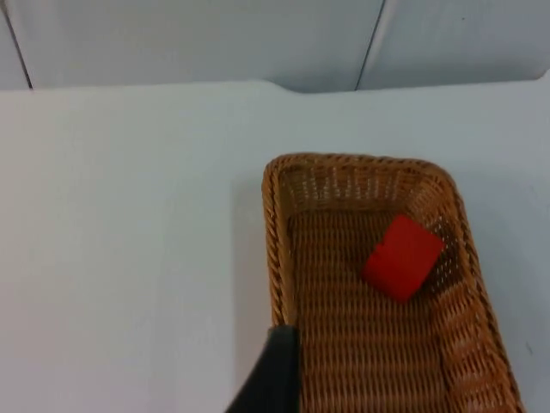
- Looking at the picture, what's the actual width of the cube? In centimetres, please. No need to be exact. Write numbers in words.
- Five centimetres
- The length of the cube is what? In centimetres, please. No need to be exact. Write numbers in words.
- Seven centimetres
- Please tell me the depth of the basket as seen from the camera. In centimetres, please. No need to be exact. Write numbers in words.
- Forty-four centimetres
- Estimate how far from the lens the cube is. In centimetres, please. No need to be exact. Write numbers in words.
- Forty-five centimetres
